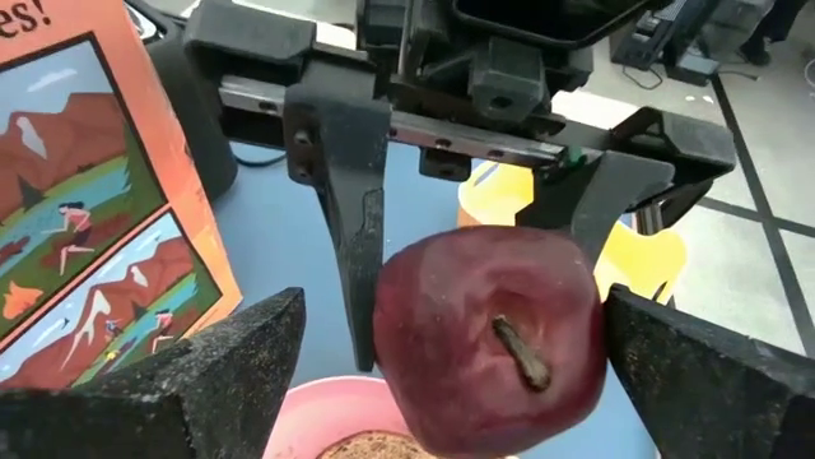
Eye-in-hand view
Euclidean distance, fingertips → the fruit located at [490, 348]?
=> Around 0.9 inches
